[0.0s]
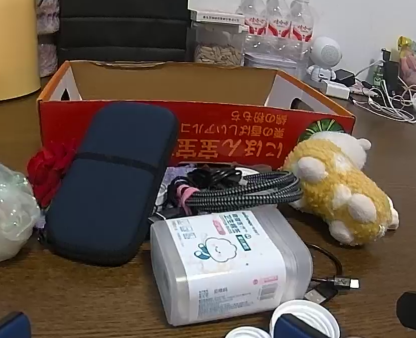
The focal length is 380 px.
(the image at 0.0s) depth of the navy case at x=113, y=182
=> 0.251 m.
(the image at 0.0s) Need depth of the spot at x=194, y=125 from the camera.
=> 0.351 m.
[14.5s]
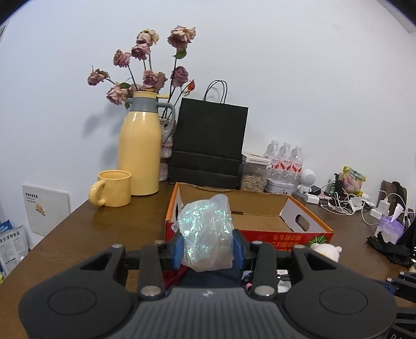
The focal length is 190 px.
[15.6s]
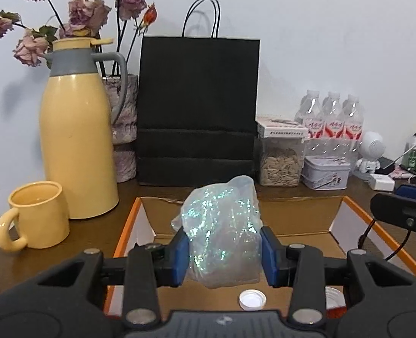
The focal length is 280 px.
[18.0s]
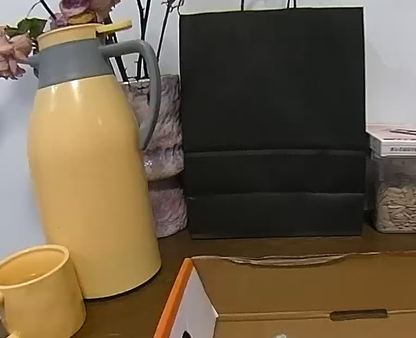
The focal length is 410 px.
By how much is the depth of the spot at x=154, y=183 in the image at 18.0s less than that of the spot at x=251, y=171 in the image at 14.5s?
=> 0.131 m.
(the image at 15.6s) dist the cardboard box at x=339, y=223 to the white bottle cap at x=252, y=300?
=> 0.214 m.
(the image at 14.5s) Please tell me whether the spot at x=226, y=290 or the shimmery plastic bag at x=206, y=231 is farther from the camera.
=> The shimmery plastic bag at x=206, y=231.
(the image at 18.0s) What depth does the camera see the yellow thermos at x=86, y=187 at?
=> 0.426 m.
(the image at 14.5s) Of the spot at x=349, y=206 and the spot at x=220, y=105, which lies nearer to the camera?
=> The spot at x=220, y=105.
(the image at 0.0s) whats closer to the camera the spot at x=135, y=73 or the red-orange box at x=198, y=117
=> The red-orange box at x=198, y=117.
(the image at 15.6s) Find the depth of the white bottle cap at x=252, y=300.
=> 0.291 m.
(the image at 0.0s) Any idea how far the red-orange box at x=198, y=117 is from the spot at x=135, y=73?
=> 0.229 m.
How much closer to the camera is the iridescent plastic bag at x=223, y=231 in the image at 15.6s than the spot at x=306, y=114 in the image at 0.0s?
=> 0.229 m.
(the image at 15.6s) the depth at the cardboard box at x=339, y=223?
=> 0.417 m.
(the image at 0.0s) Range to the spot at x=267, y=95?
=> 0.593 m.
